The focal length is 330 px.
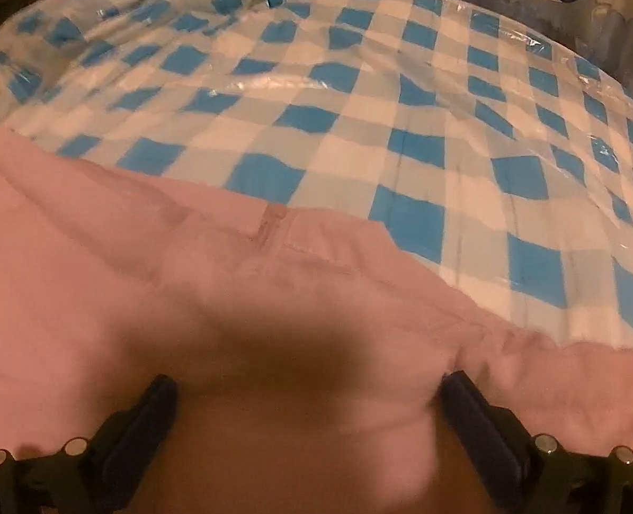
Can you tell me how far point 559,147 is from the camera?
32.3 centimetres

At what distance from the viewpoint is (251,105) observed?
32.3 cm

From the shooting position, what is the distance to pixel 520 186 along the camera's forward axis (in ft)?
0.884

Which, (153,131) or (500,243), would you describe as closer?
(500,243)

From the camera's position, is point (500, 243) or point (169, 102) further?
point (169, 102)

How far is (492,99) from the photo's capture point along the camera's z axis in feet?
1.186

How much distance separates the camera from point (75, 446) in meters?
0.057

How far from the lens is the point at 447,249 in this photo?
0.222m

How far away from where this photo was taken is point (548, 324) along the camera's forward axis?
0.183m

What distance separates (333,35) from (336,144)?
26.7cm

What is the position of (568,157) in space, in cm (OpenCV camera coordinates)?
(32.6, -13.9, 31.5)

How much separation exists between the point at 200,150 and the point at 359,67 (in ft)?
0.816

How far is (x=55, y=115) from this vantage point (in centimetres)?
29.3

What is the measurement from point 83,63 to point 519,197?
62.2 centimetres

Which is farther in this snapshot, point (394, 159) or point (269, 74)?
point (269, 74)

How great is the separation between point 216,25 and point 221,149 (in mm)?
348

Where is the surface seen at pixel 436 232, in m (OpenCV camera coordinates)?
(0.089, -0.020, 0.232)

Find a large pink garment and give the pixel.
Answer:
[43, 303]
